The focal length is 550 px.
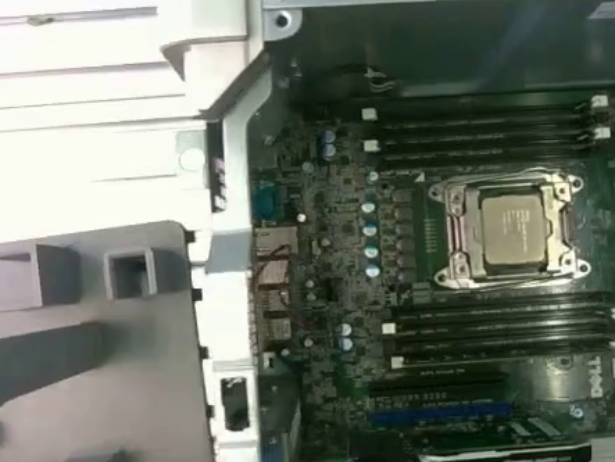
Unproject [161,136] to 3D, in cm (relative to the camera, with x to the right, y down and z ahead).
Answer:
(-9.9, -6.4, 38.6)

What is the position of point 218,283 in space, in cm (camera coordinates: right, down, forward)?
(-3.3, 2.0, 20.7)

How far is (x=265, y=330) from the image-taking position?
1.102 feet

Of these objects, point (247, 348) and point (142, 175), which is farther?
point (142, 175)

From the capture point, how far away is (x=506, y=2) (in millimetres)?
225

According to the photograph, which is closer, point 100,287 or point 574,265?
point 574,265

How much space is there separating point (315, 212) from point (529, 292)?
148 mm

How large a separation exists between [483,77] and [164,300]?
0.251m

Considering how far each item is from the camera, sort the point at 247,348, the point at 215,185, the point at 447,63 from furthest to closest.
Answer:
the point at 447,63 > the point at 215,185 > the point at 247,348

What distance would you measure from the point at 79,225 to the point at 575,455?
338mm

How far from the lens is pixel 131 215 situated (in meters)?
0.383

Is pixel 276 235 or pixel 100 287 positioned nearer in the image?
pixel 276 235

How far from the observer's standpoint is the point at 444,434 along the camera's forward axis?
30.9 centimetres

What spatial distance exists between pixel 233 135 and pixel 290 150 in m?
0.138

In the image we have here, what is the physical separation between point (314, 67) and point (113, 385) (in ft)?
0.791

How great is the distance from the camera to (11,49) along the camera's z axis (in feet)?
1.298

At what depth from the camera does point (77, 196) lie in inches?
15.19

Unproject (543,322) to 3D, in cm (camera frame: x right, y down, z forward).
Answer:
(15.3, 5.9, 34.5)

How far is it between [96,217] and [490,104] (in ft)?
0.902

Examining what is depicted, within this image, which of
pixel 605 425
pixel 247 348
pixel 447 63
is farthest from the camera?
pixel 605 425

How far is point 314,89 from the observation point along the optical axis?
1.095 ft

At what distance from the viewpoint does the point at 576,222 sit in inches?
13.78

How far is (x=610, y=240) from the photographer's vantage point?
0.349 metres
